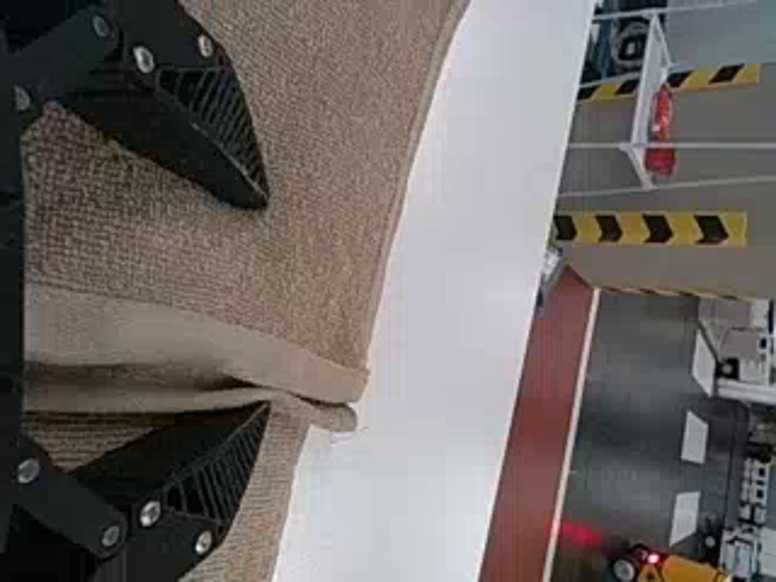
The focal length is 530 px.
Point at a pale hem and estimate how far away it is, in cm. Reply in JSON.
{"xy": [173, 333], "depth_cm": 15.1}
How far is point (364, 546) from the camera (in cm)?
25.7
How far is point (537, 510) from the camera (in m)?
2.641
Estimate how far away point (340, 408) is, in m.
0.219
